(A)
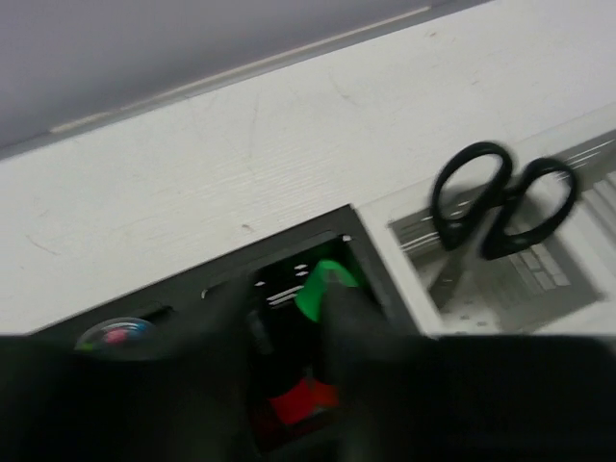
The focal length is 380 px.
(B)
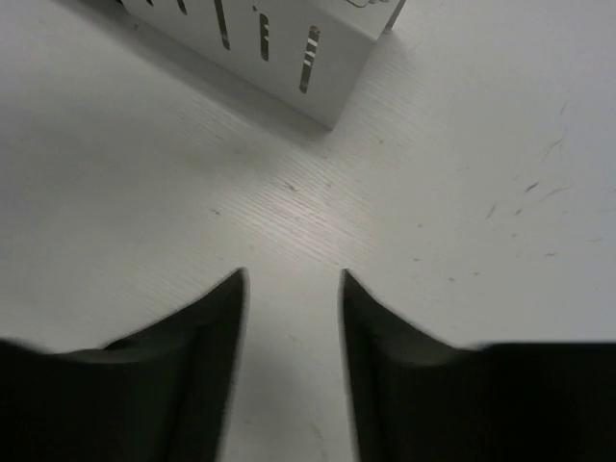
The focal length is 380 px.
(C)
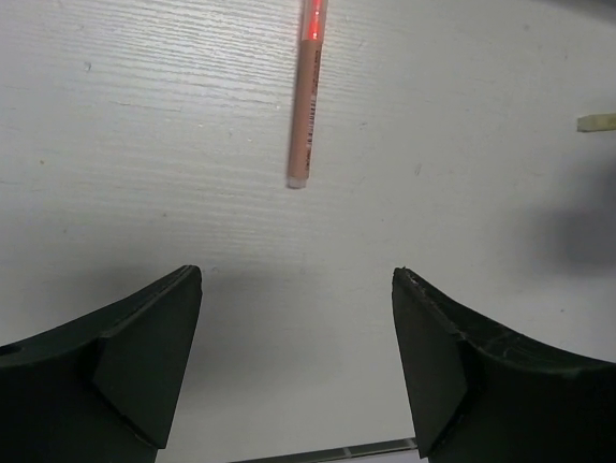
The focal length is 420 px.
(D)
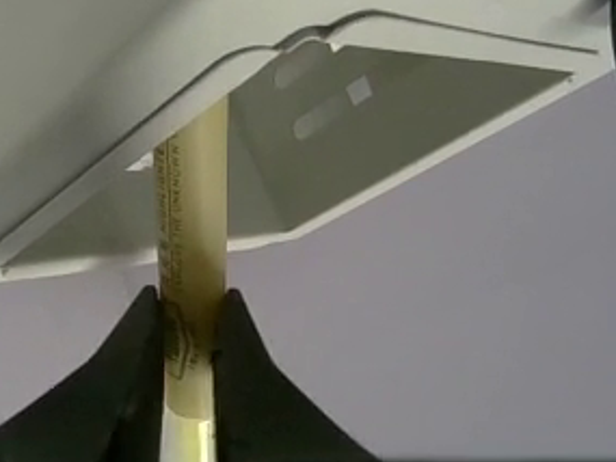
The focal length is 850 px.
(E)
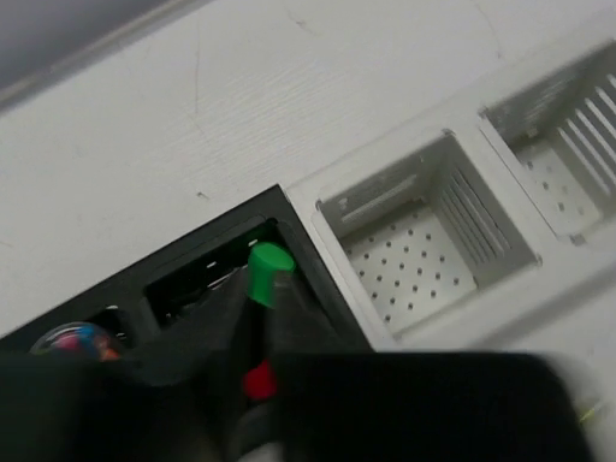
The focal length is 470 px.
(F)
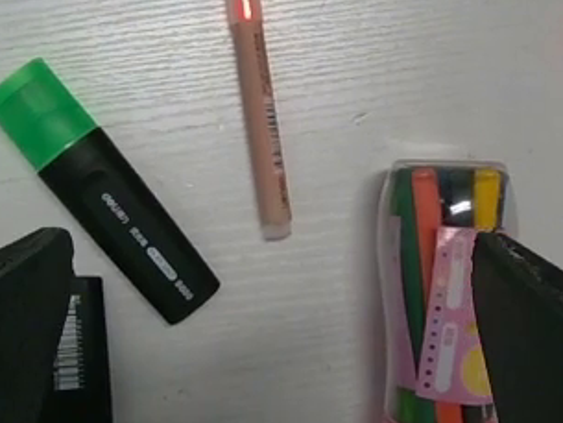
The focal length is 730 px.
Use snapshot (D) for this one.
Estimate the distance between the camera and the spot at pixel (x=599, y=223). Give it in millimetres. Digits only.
444

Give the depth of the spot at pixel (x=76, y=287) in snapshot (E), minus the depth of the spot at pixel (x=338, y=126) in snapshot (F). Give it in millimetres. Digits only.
93

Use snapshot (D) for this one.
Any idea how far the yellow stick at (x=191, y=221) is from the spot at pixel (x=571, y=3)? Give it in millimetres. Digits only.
60

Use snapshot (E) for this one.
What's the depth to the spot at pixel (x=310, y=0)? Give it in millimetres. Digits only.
414

